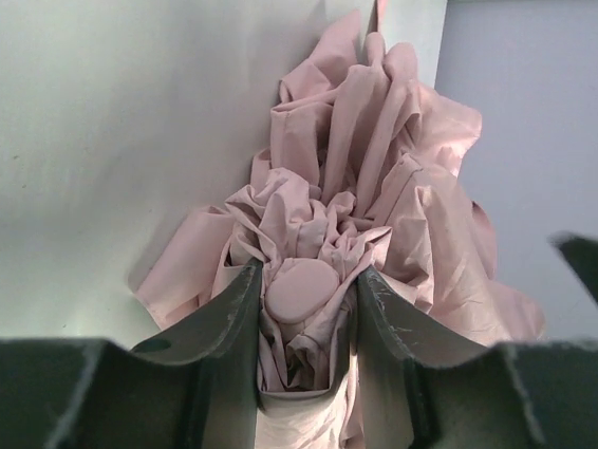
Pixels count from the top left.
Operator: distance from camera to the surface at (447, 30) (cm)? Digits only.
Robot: 84.5
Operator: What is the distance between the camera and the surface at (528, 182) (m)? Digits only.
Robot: 0.766
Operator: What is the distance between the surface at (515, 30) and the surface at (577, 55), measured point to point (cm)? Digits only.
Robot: 12.6
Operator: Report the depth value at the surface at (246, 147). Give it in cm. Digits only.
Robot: 20.0
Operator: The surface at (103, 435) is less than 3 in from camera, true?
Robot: yes
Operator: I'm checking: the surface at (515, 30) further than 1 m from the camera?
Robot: no
